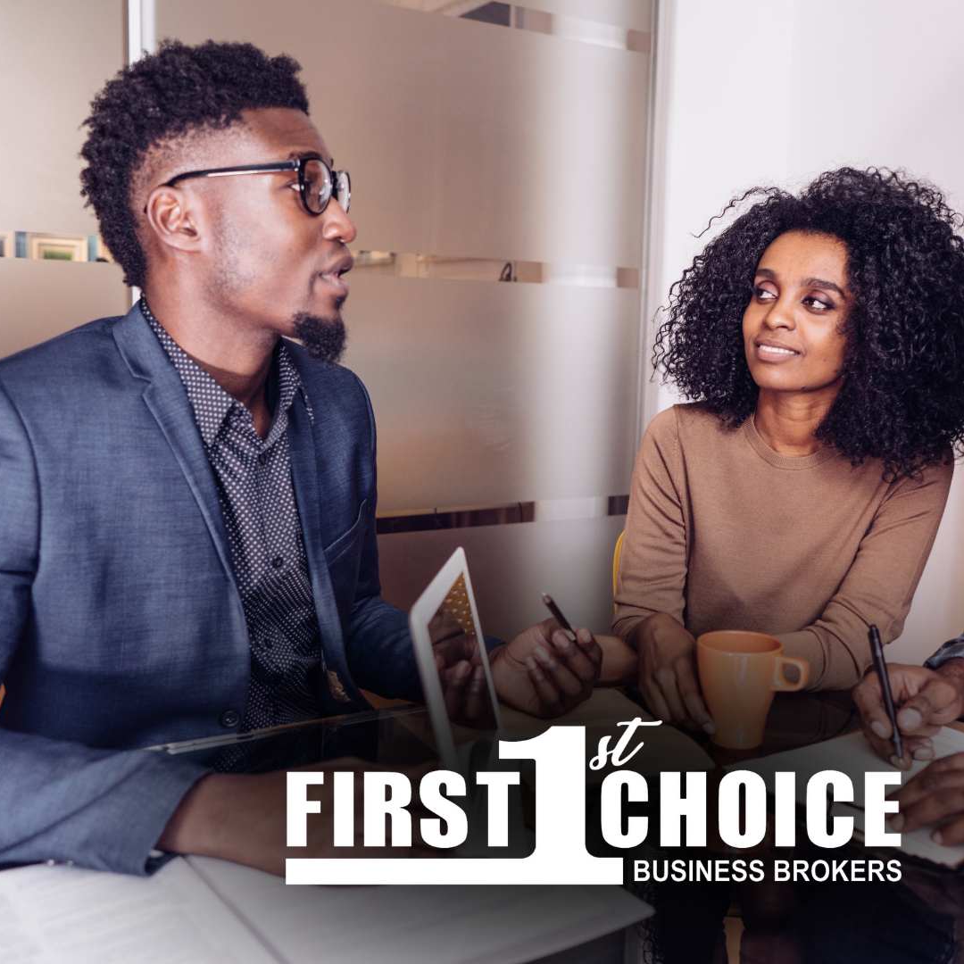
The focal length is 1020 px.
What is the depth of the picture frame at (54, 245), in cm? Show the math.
Edge pixels: (28, 245), (87, 249)
Real size ≈ 14.3 cm
Size in pixels = √((87 − 28)² + (249 − 245)²) = 59 px
Depth = focal length × real size / size in pixels = 1020 × 14.3 / 59 = 247.2 cm
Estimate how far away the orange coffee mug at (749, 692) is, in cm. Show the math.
Edge pixels: (751, 631), (751, 748)
Real size ≈ 13.5 cm
Size in pixels = 748 − 631 = 117 px
Depth = focal length × real size / size in pixels = 1020 × 13.5 / 117 = 117.7 cm
